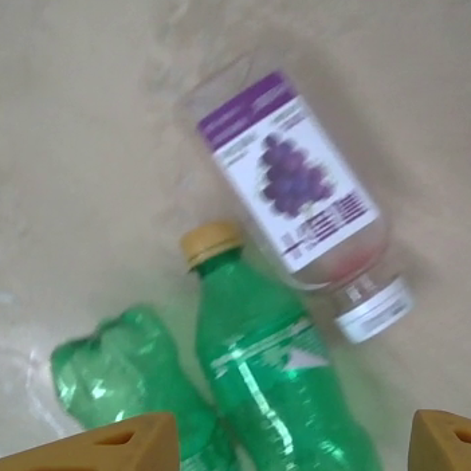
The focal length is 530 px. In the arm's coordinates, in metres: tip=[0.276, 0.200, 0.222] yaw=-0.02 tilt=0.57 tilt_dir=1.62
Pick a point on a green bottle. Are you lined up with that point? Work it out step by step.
Green bottle: pixel (274, 383)
Going straight down, the gripper lands at: (312, 347)
Error right in the image ~ -0.018 m
Error up in the image ~ -0.015 m
Image right, in the arm's axes = (cos(yaw), sin(yaw)) = (cos(-0.02), sin(-0.02)) = (1.000, -0.020)
Image up, in the arm's axes = (-sin(yaw), cos(yaw)) = (0.020, 1.000)
Move = error right * image right + error up * image up = -0.018 * (1.000, -0.020) + (-0.015) * (0.020, 1.000) = (-0.018, -0.015) m
Goal = tip + move = (0.276, 0.200) + (-0.018, -0.015) = (0.258, 0.185) m
Length of the move = sqrt((-0.018)**2 + (-0.015)**2) = 0.023 m
Lined up (within 0.02 m)? 0.023 >= 0.02, so no
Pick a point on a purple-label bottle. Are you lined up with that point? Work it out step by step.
Purple-label bottle: pixel (297, 195)
Going straight down, the gripper lands at: (312, 347)
Error right in the image ~ -0.007 m
Error up in the image ~ 0.075 m
Image right, in the arm's axes = (cos(yaw), sin(yaw)) = (cos(-0.02), sin(-0.02)) = (1.000, -0.020)
Image up, in the arm's axes = (-sin(yaw), cos(yaw)) = (0.020, 1.000)
Move = error right * image right + error up * image up = -0.007 * (1.000, -0.020) + 0.075 * (0.020, 1.000) = (-0.005, 0.075) m
Goal = tip + move = (0.276, 0.200) + (-0.005, 0.075) = (0.271, 0.275) m
Length of the move = sqrt((-0.005)**2 + 0.075**2) = 0.075 m
Lined up (within 0.02 m)? 0.075 >= 0.02, so no
